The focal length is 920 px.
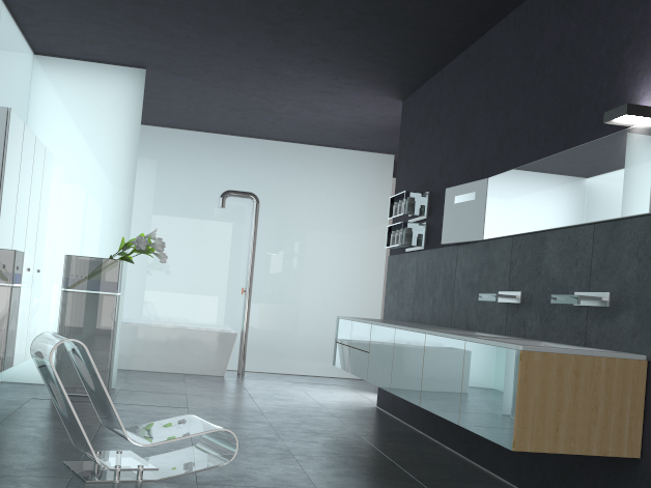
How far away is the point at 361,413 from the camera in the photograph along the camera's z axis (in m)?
10.3

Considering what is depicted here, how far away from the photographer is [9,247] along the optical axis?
26.5 ft

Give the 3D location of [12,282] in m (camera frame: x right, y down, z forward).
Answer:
(-2.81, 0.35, 8.37)

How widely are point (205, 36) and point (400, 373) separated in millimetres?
4193

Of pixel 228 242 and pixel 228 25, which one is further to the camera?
pixel 228 242

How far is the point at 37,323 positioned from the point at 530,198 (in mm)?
6270

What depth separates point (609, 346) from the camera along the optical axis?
536 centimetres

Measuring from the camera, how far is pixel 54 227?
1070 centimetres

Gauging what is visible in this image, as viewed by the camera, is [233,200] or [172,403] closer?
[172,403]

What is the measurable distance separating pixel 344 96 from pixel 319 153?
369cm

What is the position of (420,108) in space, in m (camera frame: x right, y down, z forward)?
(1.09, -1.55, 10.52)

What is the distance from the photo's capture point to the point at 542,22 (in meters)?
7.01

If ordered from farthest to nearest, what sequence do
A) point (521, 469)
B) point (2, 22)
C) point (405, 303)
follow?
1. point (405, 303)
2. point (2, 22)
3. point (521, 469)

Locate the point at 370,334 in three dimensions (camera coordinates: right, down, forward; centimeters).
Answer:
(42, 83, 847)

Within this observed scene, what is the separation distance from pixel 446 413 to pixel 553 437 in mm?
1228

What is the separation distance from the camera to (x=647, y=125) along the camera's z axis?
16.9ft

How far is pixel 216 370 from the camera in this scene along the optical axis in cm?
1354

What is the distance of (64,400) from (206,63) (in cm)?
570

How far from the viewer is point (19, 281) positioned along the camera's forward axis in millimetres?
8698

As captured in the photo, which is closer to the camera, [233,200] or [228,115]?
[228,115]

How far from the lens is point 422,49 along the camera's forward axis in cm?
909

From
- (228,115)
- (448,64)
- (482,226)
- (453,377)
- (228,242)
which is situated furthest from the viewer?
(228,242)

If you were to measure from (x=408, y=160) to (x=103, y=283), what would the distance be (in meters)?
3.75
